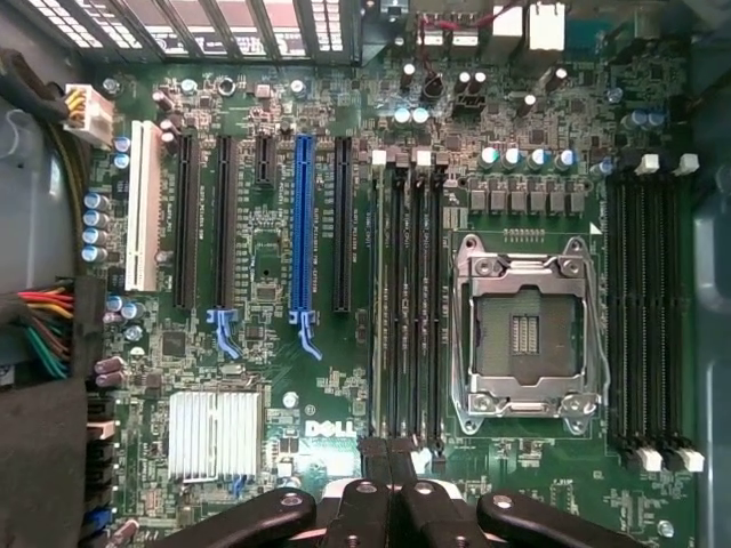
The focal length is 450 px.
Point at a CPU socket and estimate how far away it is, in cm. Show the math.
Location: (527, 339)
Edges: (525, 415), (527, 253)
Apparent size = √((527 − 525)² + (415 − 253)²) = 162 px
True size ≈ 8.3 cm
Distance from the camera = focal length × true size / apparent size = 450 × 8.3 / 162 = 23.1 cm
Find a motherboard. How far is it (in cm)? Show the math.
Location: (386, 248)
Edges: (107, 311), (687, 295)
Apparent size = √((687 − 107)² + (311 − 295)²) = 580 px
True size ≈ 30.2 cm
Distance from the camera = focal length × true size / apparent size = 450 × 30.2 / 580 = 23.4 cm
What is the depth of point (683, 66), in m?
0.242
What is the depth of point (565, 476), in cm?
23.2
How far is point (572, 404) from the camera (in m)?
0.228
